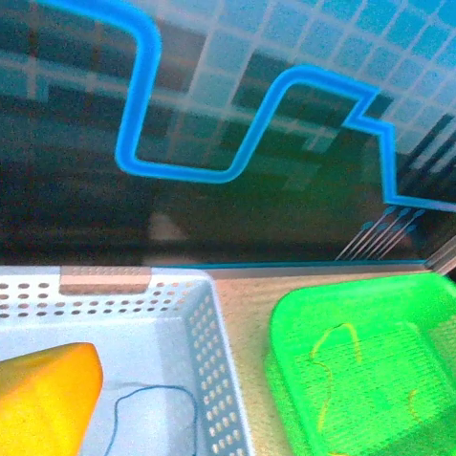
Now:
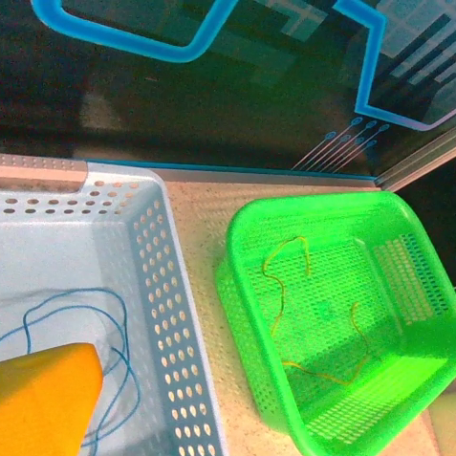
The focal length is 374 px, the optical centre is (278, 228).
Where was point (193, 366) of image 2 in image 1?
[239, 449]
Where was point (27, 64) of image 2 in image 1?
[111, 199]
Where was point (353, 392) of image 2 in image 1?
out of view
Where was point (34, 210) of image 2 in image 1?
[111, 310]
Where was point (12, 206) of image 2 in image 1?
[95, 307]
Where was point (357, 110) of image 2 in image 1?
[386, 201]
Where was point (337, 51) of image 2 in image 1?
[355, 156]
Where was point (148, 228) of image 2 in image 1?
[201, 320]
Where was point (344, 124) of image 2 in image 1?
[378, 214]
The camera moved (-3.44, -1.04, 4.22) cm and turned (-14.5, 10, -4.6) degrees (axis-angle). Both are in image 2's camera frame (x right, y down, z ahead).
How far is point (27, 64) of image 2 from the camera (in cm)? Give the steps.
Same point in image 1: (111, 199)
Lens distortion: small
With the camera's turn undone = (111, 199) rotated by (14.5, -10, 4.6) degrees = (18, 72)
Disparity in x = 18 - 27 = -9 px, too small to triangulate
Depth: about 28.0 cm
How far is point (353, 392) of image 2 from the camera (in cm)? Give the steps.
Same point in image 1: out of view, so can't triangulate
Depth: about 45.7 cm
